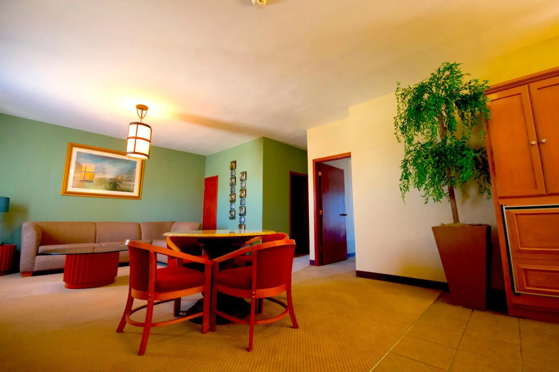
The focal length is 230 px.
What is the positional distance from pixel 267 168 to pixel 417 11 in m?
3.77

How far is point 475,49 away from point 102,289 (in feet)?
17.6

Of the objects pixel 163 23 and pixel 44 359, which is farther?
pixel 163 23

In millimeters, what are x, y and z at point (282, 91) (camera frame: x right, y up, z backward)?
(49, 1416, -3480)

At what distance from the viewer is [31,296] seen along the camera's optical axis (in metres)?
2.65

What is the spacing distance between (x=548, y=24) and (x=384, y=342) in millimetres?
3364

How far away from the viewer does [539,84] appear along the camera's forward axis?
203 cm

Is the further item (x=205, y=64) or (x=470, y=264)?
(x=205, y=64)

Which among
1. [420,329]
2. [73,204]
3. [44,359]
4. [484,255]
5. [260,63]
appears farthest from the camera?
[73,204]

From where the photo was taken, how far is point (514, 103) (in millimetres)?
2133

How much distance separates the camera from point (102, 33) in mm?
2375

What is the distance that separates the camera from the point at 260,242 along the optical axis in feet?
15.1

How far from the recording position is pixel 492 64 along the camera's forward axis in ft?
9.01

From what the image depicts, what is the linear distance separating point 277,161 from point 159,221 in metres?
3.29

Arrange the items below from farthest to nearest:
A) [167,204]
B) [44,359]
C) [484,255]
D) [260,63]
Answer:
[167,204]
[260,63]
[484,255]
[44,359]

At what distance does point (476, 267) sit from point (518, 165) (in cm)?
100

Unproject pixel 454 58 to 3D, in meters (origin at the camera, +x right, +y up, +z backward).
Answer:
(2.08, 1.52, -2.76)

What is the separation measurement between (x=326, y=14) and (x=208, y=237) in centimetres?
226

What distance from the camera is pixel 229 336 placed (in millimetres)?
1698

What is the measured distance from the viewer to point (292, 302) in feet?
6.94

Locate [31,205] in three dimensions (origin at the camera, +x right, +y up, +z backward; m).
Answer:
(-4.68, -0.37, -4.37)

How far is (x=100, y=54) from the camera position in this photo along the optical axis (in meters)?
2.67

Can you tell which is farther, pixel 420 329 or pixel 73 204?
pixel 73 204
